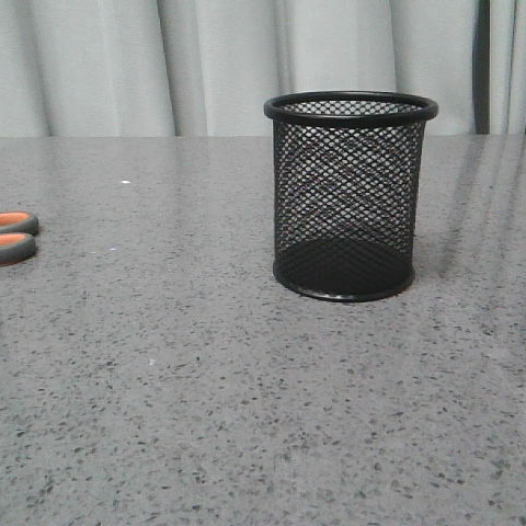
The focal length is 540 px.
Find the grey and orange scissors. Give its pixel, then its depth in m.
(1, 238), 0.345 m
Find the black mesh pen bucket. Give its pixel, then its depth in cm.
(346, 194), 25.9 cm
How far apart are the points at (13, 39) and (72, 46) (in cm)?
7.0
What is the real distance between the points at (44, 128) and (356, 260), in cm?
55.1
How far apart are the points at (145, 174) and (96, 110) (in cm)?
10.9
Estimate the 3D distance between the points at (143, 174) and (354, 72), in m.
0.290
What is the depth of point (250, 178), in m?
0.695
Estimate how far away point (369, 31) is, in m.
0.619
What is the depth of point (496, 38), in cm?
64.8
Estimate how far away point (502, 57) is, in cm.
65.0
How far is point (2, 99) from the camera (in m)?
0.651
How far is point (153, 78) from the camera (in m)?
0.647
